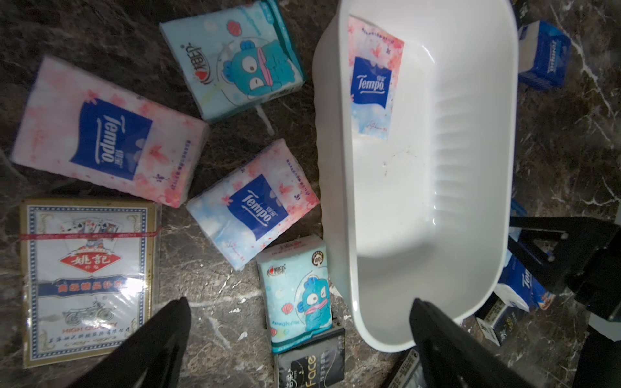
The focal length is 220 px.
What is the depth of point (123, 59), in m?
0.13
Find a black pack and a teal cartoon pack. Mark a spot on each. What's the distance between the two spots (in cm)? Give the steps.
Black pack: at (310, 362), depth: about 18.1 cm
Teal cartoon pack: at (298, 293), depth: about 16.1 cm
Offset across the image: about 6.4 cm
Depth offset = 18.1 - 16.1 = 2.0 cm
Total distance = sqrt(offset across the image^2 + depth offset^2) = sqrt(6.4^2 + 2.0^2) = 6.7 cm
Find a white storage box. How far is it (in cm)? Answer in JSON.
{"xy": [437, 201], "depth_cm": 23.6}
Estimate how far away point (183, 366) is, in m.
0.17
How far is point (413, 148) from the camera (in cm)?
22.2
